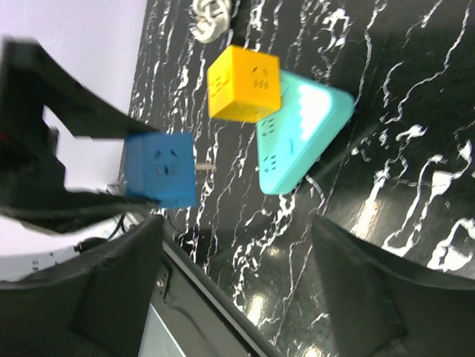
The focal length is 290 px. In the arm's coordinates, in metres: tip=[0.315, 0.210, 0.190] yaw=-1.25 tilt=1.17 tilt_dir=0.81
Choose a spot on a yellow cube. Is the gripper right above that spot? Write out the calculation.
Yellow cube: at (243, 76)
Where the gripper would land: (383, 211)
Error right in the image: about -0.092 m
Error up in the image: about 0.134 m
Image right, in the arm's axes = (cos(yaw), sin(yaw)) = (cos(-1.25), sin(-1.25)) = (0.315, -0.949)
Image up, in the arm's axes = (-sin(yaw), cos(yaw)) = (0.949, 0.315)
Move = error right * image right + error up * image up = -0.092 * (0.315, -0.949) + 0.134 * (0.949, 0.315) = (0.098, 0.130) m
Goal = tip + move = (0.315, 0.210) + (0.098, 0.130) = (0.413, 0.340) m
Distance to move = sqrt(0.098^2 + 0.130^2) = 0.163 m
Lined up (within 0.02 m)? 0.163 >= 0.02, so no
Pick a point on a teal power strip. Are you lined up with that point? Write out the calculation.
Teal power strip: at (294, 135)
Where the gripper would land: (383, 211)
Error right in the image: about -0.067 m
Error up in the image: about 0.076 m
Image right, in the arm's axes = (cos(yaw), sin(yaw)) = (cos(-1.25), sin(-1.25)) = (0.315, -0.949)
Image up, in the arm's axes = (-sin(yaw), cos(yaw)) = (0.949, 0.315)
Move = error right * image right + error up * image up = -0.067 * (0.315, -0.949) + 0.076 * (0.949, 0.315) = (0.051, 0.088) m
Goal = tip + move = (0.315, 0.210) + (0.051, 0.088) = (0.366, 0.298) m
Distance to move = sqrt(0.051^2 + 0.088^2) = 0.102 m
Lined up (within 0.02 m)? 0.102 >= 0.02, so no
